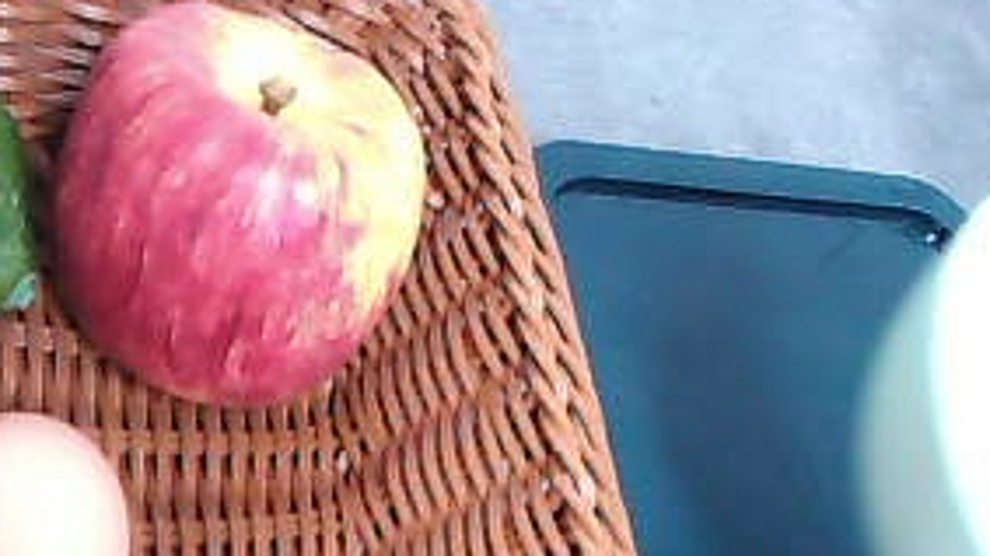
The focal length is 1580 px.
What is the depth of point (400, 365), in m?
0.349
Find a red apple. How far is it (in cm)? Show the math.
Location: (239, 166)
Edge pixels: (154, 383), (310, 35)
Span in the image = √((310 − 154)² + (383 − 35)²) = 381 px
True span ≈ 7.6 cm
Depth = focal length × true span / span in the image = 1580 × 7.6 / 381 = 31.5 cm
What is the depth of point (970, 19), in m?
0.555
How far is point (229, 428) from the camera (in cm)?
34.6
